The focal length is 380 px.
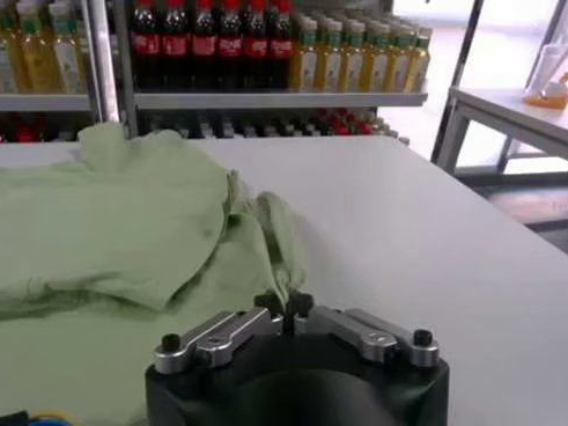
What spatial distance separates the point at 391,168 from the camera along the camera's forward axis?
53.2 centimetres

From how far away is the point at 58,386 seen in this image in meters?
0.214

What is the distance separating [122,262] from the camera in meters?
0.303

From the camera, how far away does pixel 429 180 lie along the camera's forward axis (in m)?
0.513

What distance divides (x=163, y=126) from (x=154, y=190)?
898 mm

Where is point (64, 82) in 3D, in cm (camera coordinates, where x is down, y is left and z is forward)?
(-32.2, 54.5, 93.5)

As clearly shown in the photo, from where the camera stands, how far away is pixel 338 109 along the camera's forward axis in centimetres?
137.5

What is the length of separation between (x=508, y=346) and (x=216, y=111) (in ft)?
3.868

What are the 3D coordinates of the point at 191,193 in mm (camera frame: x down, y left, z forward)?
(-20, 97, 400)

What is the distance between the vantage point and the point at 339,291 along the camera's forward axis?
0.310 m

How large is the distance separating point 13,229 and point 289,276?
0.252 meters

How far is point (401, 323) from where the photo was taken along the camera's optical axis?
286 millimetres

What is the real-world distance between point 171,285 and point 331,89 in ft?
3.204

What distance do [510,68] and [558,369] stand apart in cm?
216.7

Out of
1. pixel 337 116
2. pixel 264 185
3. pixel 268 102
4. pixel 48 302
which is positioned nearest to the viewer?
pixel 48 302

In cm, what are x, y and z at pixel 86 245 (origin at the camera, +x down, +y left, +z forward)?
(2.8, 16.8, 32.0)

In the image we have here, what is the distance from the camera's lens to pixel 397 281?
0.327 meters

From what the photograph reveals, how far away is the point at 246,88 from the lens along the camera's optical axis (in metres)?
1.081

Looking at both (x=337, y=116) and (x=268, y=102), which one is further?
(x=337, y=116)

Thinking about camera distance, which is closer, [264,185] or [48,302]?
[48,302]

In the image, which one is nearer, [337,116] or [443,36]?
[337,116]

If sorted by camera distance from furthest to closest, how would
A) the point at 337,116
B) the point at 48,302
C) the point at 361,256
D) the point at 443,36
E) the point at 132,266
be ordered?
the point at 443,36 → the point at 337,116 → the point at 361,256 → the point at 132,266 → the point at 48,302

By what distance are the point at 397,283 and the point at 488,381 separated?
0.099 metres
